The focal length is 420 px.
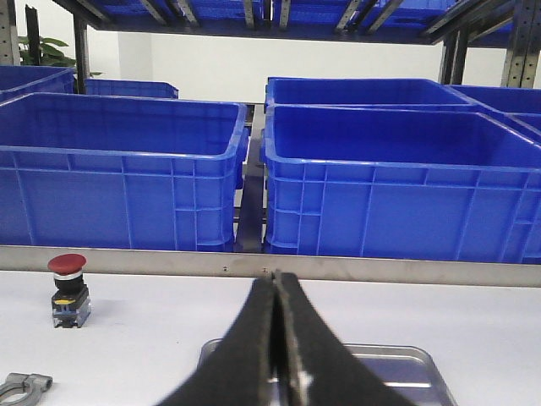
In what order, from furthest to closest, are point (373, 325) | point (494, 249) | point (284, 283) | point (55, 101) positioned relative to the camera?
point (55, 101) → point (494, 249) → point (373, 325) → point (284, 283)

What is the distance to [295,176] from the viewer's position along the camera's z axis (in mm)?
543

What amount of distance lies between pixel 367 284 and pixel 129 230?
341 mm

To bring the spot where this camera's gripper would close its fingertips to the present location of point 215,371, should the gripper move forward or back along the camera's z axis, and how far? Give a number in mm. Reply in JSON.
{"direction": "back", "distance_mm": 46}

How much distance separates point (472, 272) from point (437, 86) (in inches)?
21.80

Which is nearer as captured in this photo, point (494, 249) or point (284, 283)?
point (284, 283)

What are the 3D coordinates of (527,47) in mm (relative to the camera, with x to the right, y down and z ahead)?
(911, -510, 1471)

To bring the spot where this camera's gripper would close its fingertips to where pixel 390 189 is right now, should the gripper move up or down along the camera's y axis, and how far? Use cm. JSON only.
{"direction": "up", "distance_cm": 3.8}

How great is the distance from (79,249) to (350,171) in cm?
39.1

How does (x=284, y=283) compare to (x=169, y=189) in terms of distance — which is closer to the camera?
(x=284, y=283)

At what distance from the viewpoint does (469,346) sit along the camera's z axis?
46.6 centimetres

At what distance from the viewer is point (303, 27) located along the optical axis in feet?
7.17

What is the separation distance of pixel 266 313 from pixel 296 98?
103.9 centimetres

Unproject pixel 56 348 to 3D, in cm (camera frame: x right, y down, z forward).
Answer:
(-21.9, 16.1, 43.5)

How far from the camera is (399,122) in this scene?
0.81 m

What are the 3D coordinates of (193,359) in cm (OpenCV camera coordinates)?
(-7.6, 16.9, 42.6)

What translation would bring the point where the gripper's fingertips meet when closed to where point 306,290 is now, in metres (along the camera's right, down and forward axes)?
(0.049, 0.100, 0.449)

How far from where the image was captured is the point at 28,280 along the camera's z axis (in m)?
0.57

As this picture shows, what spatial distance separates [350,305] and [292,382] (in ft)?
1.59

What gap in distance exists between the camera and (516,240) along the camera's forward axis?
1.903 ft

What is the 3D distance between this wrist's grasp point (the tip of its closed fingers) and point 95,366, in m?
0.37

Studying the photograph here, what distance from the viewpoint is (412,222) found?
0.57 meters

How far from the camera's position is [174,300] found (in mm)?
531

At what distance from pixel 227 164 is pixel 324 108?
33.1 cm

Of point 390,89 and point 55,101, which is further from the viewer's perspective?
point 390,89

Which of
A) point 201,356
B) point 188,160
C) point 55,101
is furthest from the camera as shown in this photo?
point 55,101

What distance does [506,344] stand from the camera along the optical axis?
47.0 centimetres
